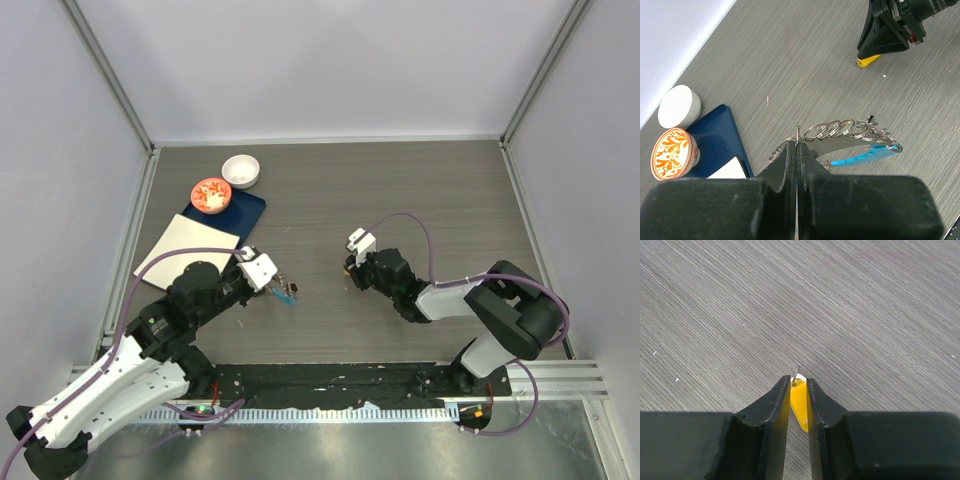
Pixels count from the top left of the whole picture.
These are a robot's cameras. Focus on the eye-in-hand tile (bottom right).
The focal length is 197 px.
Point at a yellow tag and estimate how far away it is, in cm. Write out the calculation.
Position in the image: (799, 402)
Endpoints: (799, 374), (799, 424)
Size in pixels = 424 - 374 = 50 px
Real size: about 4.4 cm
Depth = focal length * real size / size in pixels = 197 * 4.4 / 50 = 17.3 cm
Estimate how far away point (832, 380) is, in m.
0.181
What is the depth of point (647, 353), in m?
0.179
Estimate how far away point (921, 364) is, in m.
0.189
